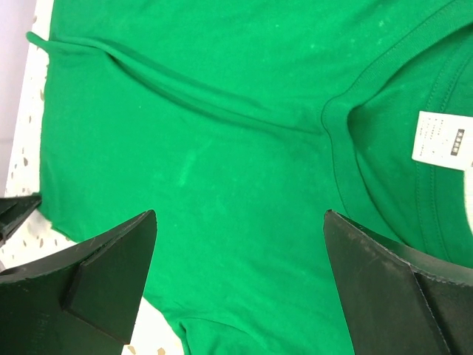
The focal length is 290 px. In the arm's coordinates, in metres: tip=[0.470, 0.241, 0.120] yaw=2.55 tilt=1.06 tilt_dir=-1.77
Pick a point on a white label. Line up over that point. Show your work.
White label: pixel (444, 136)
Spot straight below the gripper: (309, 210)
Error right in the image ≈ 0.090 m
Error up in the image ≈ 0.047 m
Image right, in the arm's axes = (cos(yaw), sin(yaw)) = (cos(2.55), sin(2.55)) = (-0.830, 0.558)
Image up, in the arm's axes = (-sin(yaw), cos(yaw)) = (-0.558, -0.830)
Move = error right × image right + error up × image up = 0.090 × (-0.830, 0.558) + 0.047 × (-0.558, -0.830) = (-0.101, 0.011) m
Target = tip + move = (0.470, 0.241) + (-0.101, 0.011) = (0.369, 0.252) m
Distance to move = √((-0.101)² + 0.011²) = 0.102 m
Already lined up (within 0.02 m)? 0.102 ≥ 0.02, so no
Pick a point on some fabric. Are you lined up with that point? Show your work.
Fabric: pixel (217, 115)
Spot straight below the gripper: (309, 210)
Error right in the image ≈ -0.092 m
Error up in the image ≈ 0.091 m
Image right, in the arm's axes = (cos(yaw), sin(yaw)) = (cos(2.55), sin(2.55)) = (-0.830, 0.558)
Image up, in the arm's axes = (-sin(yaw), cos(yaw)) = (-0.558, -0.830)
Move = error right × image right + error up × image up = -0.092 × (-0.830, 0.558) + 0.091 × (-0.558, -0.830) = (0.026, -0.127) m
Target = tip + move = (0.470, 0.241) + (0.026, -0.127) = (0.496, 0.114) m
Distance to move = √(0.026² + (-0.127)²) = 0.130 m
Lined up (within 0.02 m)? 0.130 ≥ 0.02, so no
